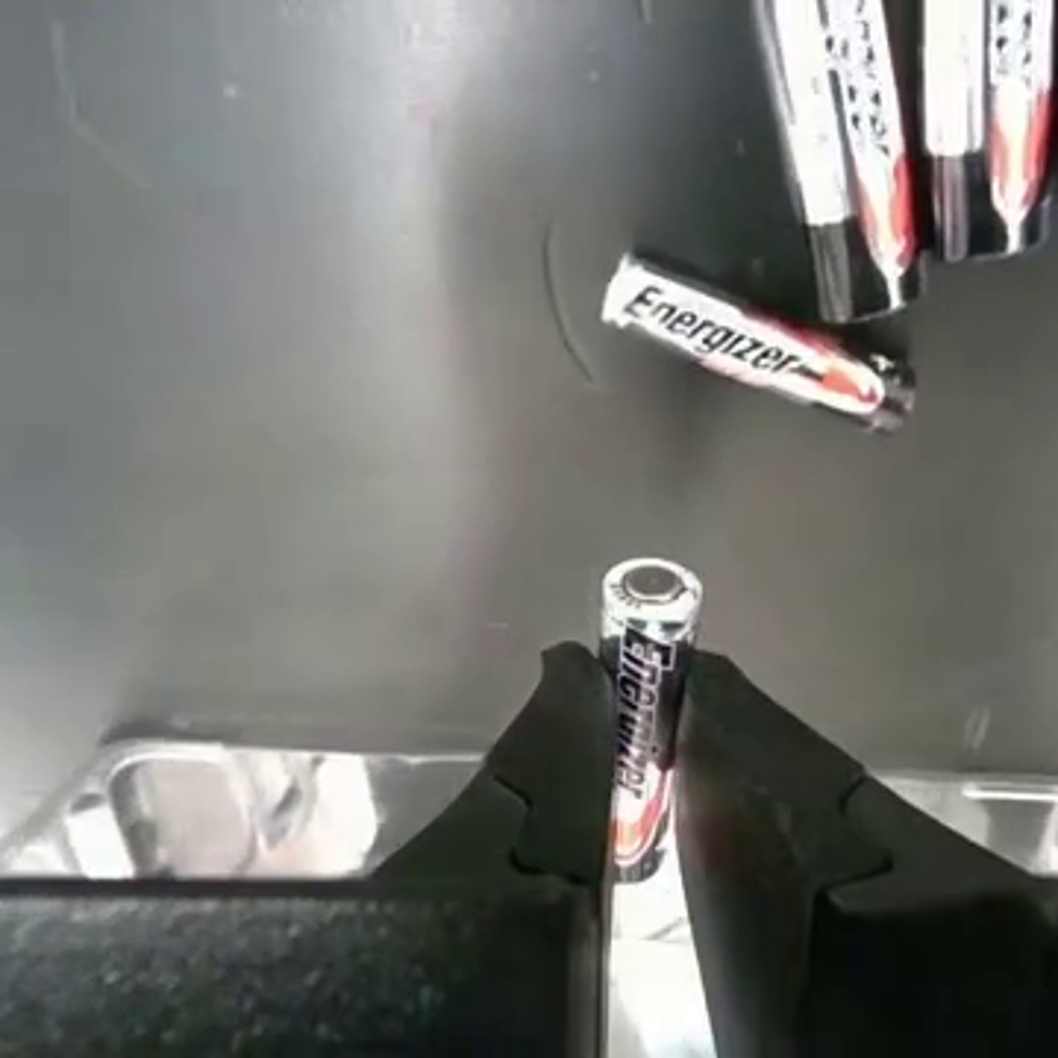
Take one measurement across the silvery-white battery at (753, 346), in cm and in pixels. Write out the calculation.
True size ≈ 4.5 cm
Edge pixels: (607, 288), (910, 408)
Size in the image = √((910 - 607)² + (408 - 288)²) = 326 px
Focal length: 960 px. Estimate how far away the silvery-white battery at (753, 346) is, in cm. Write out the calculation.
Depth = focal length · true size / size in the image = 960 · 4.5 / 326 = 13.3 cm
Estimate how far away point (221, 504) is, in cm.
16.8
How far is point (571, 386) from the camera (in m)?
0.14
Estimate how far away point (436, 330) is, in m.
0.14
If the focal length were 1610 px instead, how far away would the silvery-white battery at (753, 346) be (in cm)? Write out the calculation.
Depth = focal length · true size / size in the image = 1610 · 4.5 / 326 = 22.2 cm
